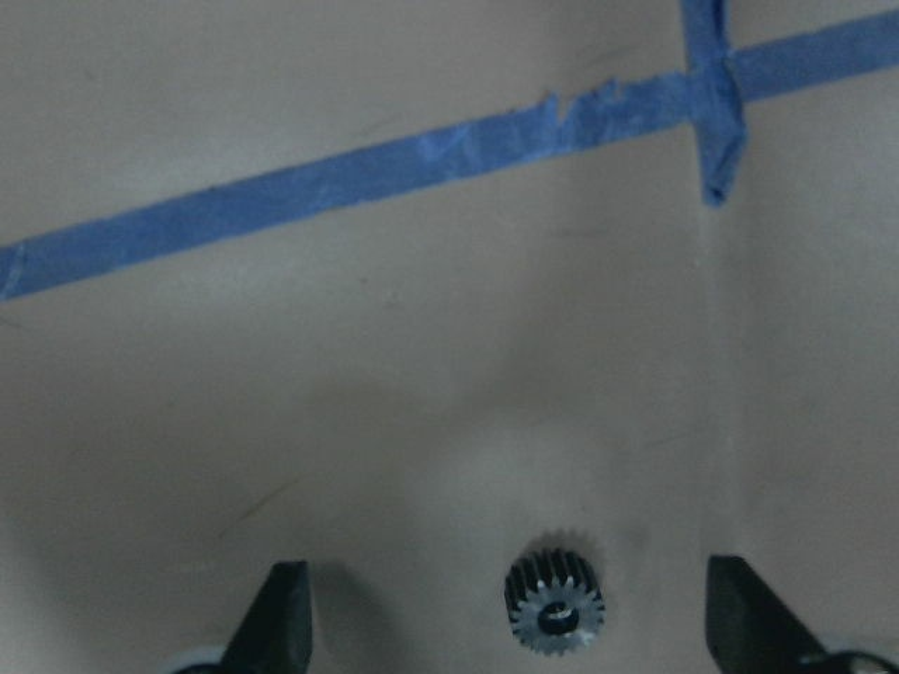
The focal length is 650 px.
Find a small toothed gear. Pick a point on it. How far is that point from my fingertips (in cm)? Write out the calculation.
Where the fingertips would meet: at (503, 573), depth ≈ 16.0 cm
Small toothed gear: at (554, 600), depth ≈ 14.7 cm
Ahead = object depth − fingertip depth = 14.7 − 16.0 = -1.3 cm
Right of the fingertips ≈ 1.0 cm
Down from the fingertips ≈ 0.1 cm
Distance = √(ahead² + right² + down²) = √((-1.3)² + 1.0² + 0.1²) = 1.6 cm
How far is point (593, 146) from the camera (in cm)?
12.6
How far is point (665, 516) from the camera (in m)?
0.152
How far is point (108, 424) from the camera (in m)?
0.137
